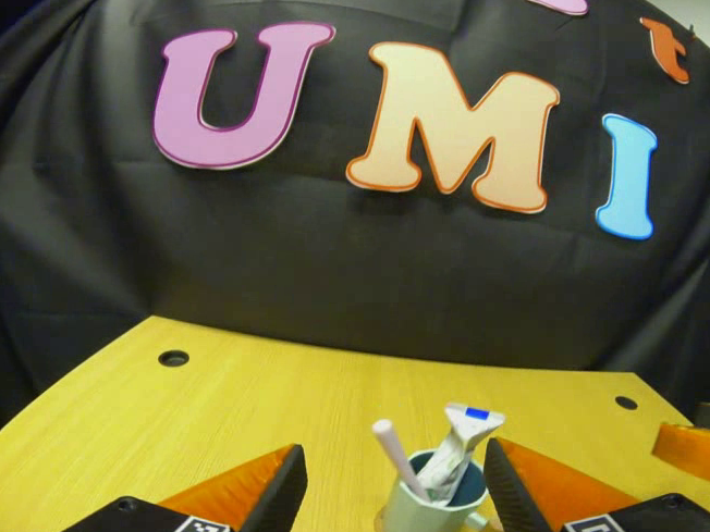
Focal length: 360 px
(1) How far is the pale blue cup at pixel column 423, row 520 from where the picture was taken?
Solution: 18.2 cm
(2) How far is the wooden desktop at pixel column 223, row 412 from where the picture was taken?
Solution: 38.2 cm
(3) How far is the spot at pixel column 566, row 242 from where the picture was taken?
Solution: 55.3 cm
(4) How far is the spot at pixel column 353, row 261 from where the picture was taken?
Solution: 56.0 cm
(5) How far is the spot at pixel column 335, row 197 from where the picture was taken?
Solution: 52.4 cm
